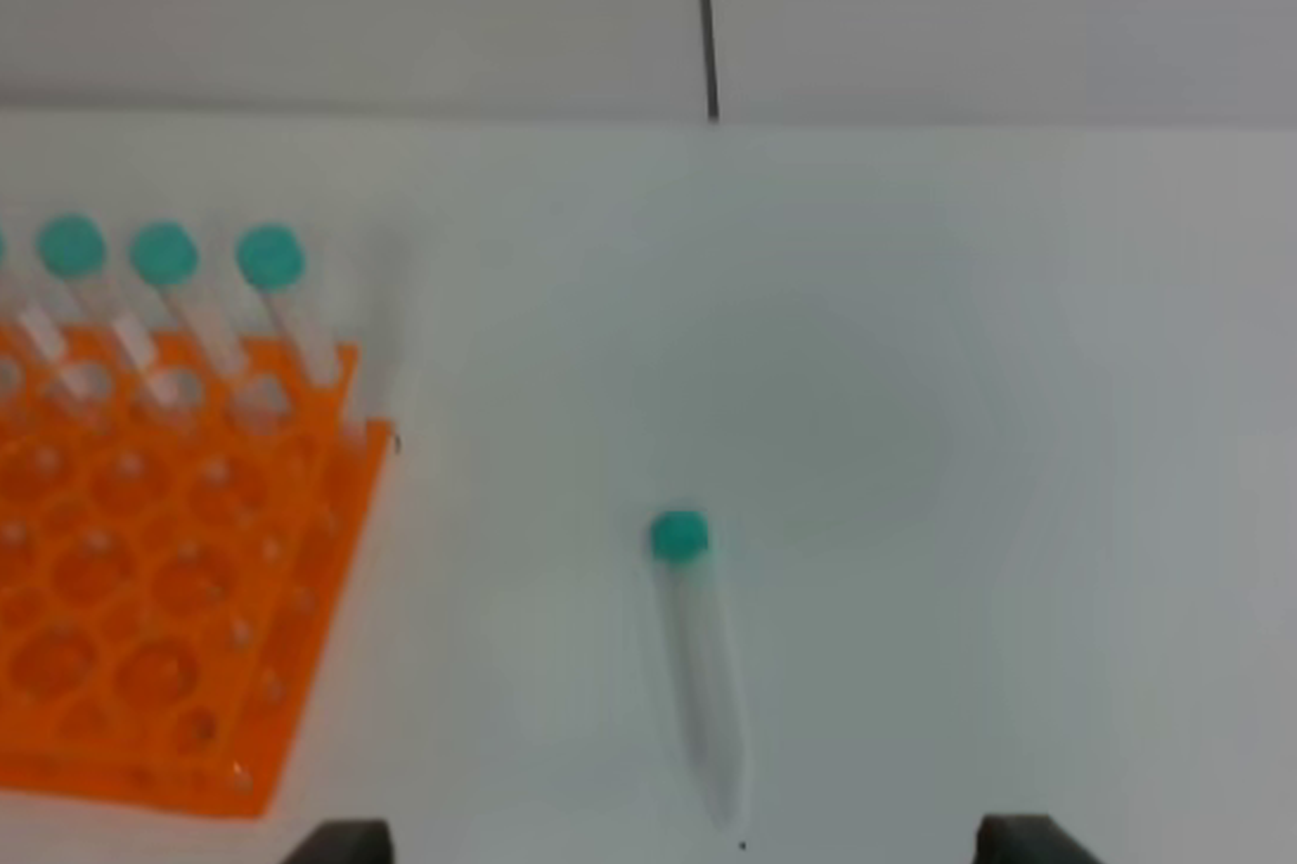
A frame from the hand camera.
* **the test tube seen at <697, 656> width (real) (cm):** 2.2
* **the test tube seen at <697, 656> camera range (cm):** 49.5
